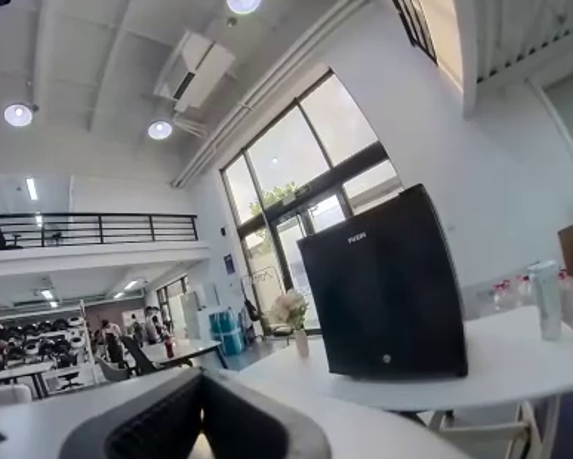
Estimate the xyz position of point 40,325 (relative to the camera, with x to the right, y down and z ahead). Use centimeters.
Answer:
(-416.8, 163.6, 209.7)

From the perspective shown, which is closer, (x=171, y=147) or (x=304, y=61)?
(x=304, y=61)

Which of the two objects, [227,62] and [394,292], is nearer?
[394,292]

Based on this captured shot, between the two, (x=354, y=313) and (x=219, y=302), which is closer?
(x=354, y=313)

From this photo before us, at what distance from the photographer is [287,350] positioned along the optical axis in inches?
44.47

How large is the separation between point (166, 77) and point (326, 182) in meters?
3.557

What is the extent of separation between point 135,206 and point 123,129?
2.145 m

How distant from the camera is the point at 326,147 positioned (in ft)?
13.899

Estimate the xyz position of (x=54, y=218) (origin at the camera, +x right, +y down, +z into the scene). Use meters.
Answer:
(-5.256, -0.467, 3.370)

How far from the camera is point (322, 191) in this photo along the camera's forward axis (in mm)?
4189

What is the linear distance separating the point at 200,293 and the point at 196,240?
1.430 metres

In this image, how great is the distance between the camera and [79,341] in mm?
2587

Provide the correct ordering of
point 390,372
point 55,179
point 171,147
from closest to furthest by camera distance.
point 390,372, point 55,179, point 171,147

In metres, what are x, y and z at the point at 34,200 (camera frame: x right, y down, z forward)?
(-6.797, -1.141, 3.681)

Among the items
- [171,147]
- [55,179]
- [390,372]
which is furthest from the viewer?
[171,147]

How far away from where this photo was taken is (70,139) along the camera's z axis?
12.127ft

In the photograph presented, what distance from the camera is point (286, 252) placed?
4.655 metres

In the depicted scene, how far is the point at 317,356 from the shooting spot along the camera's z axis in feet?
3.135

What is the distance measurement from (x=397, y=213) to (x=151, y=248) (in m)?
4.967

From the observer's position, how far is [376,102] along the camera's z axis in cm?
345.4

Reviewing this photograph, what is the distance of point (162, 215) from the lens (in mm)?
5074

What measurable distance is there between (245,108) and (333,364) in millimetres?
4989

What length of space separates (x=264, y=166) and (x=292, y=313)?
4.521 meters
